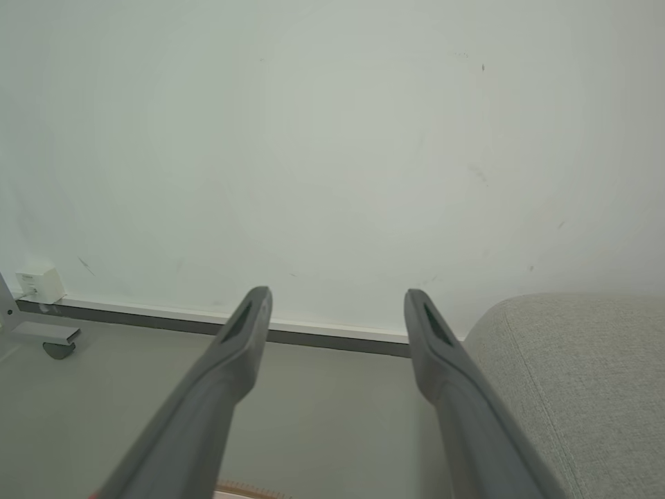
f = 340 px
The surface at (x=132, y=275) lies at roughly 82.9 centimetres from the camera.
